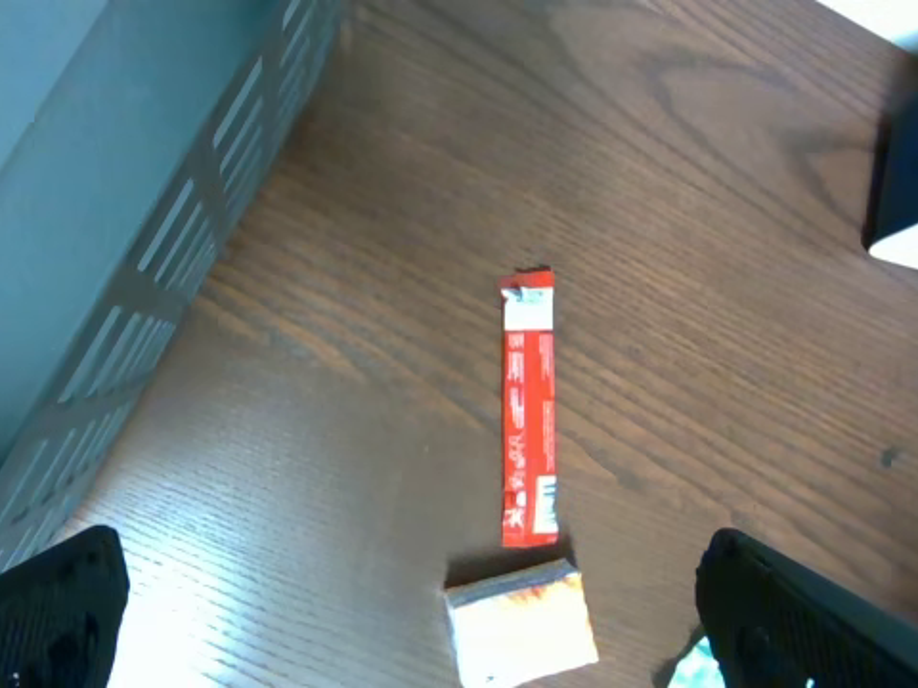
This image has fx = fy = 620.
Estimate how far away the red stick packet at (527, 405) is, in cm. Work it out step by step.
Physical size ~ 15.7 cm
Edges: (526, 272), (530, 545)
Apparent size = sqrt((530 - 526)**2 + (545 - 272)**2) = 273 px
Depth = focal length * physical size / apparent size = 620 * 15.7 / 273 = 35.7 cm
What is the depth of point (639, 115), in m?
0.386
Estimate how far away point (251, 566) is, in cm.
33.2
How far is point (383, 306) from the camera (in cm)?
35.1
